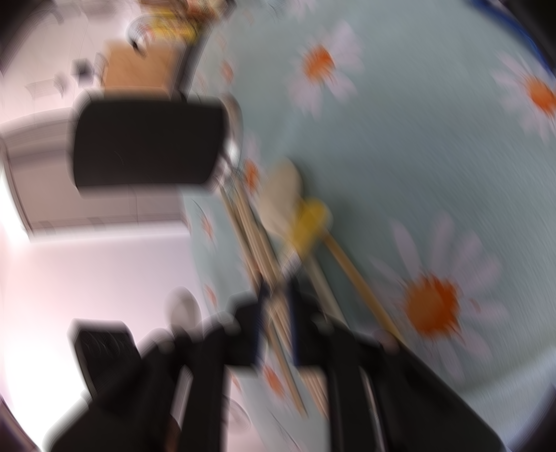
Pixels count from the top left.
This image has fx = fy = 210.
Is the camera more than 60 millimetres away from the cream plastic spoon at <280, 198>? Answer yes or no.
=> yes
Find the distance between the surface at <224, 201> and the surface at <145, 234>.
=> 1593 millimetres
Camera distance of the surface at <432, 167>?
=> 58 millimetres
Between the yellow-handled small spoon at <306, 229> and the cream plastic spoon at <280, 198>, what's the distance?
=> 29 millimetres
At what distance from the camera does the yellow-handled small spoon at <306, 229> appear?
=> 97 millimetres
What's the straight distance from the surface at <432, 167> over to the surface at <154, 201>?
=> 1596 millimetres
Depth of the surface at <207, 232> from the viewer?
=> 279 millimetres
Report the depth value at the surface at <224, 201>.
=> 208 millimetres
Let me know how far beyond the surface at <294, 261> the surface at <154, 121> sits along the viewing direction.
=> 45 millimetres
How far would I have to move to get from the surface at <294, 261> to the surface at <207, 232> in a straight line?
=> 204 millimetres
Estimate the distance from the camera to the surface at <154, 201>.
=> 1346 millimetres
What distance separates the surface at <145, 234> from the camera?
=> 1464 millimetres
